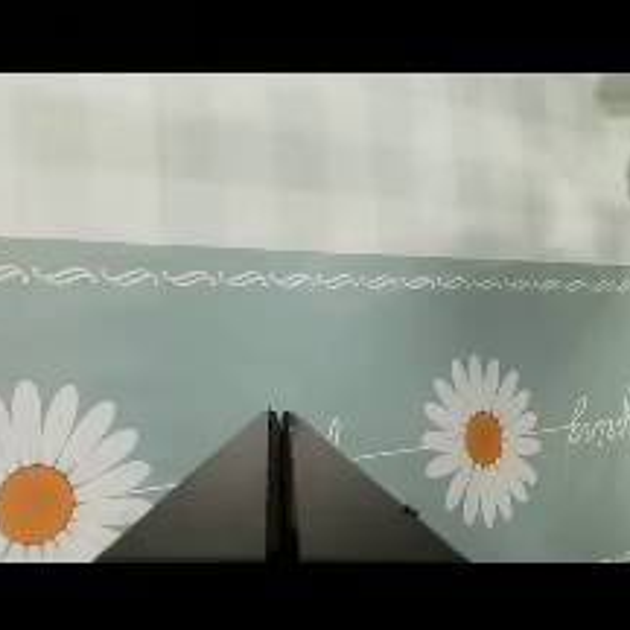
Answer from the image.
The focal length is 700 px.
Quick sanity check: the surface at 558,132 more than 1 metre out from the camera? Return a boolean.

False

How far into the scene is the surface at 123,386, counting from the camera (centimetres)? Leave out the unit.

36.5

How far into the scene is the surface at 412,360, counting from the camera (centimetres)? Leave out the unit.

47.8

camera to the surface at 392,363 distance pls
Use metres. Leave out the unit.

0.468

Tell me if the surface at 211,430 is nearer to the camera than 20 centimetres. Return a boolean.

False

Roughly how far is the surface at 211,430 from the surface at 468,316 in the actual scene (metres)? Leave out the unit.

0.219

